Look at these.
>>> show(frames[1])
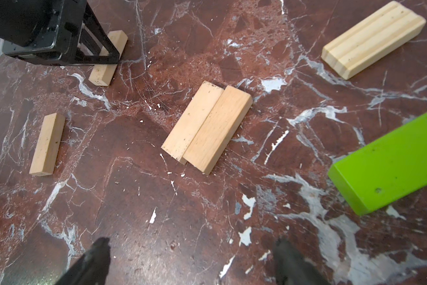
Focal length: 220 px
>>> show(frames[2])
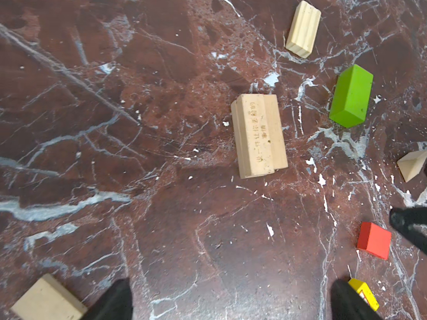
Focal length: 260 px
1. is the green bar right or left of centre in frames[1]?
right
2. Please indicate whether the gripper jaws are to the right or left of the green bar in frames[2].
left
